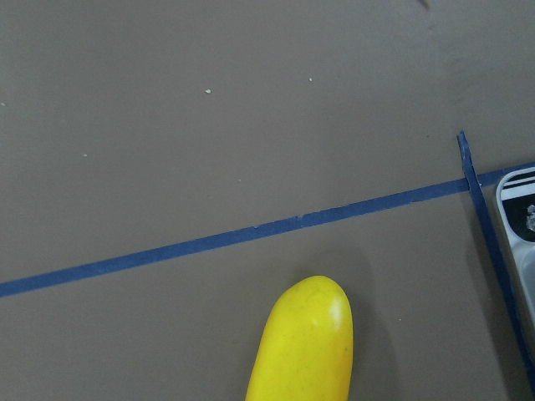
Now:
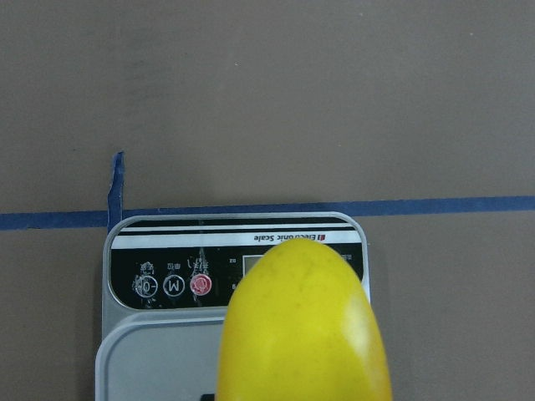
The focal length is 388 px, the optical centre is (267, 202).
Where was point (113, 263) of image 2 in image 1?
[506, 211]
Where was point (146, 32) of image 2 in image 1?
[453, 37]
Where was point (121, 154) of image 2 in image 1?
[463, 132]
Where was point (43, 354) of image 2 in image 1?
[452, 296]
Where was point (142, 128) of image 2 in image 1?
[472, 109]
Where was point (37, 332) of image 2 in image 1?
[442, 281]
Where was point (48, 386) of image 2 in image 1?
[463, 320]
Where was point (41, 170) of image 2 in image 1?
[408, 157]
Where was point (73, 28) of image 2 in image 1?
[399, 45]
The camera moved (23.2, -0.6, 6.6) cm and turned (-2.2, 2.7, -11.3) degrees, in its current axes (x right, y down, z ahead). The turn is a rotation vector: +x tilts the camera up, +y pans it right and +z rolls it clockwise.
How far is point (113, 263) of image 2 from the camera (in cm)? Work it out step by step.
Match in image 1: (506, 211)
Lens distortion: small
With the camera's turn undone = (506, 211) rotated by (2.2, -2.7, 11.3) degrees = (476, 240)
Shift in x = 476 - 113 = 363 px
Pixels from centre = 476 - 267 = 209 px
Depth = (focal length * move right - pixels from centre * move ahead) / shift = (388 * 23.2 - 209 * 6.6) / 363 = (9001.6 - 1379.4) / 363 = 7622.2 / 363 = 21.0 cm
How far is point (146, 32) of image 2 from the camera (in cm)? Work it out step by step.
Match in image 1: (453, 37)
Lens distortion: small
With the camera's turn undone = (453, 37) rotated by (2.2, -2.7, 11.3) degrees = (463, 61)
Shift in x = 463 - 146 = 317 px
Pixels from centre = 463 - 267 = 196 px
Depth = (focal length * move right - pixels from centre * move ahead) / shift = (388 * 23.2 - 196 * 6.6) / 317 = (9001.6 - 1293.6) / 317 = 7708 / 317 = 24.3 cm
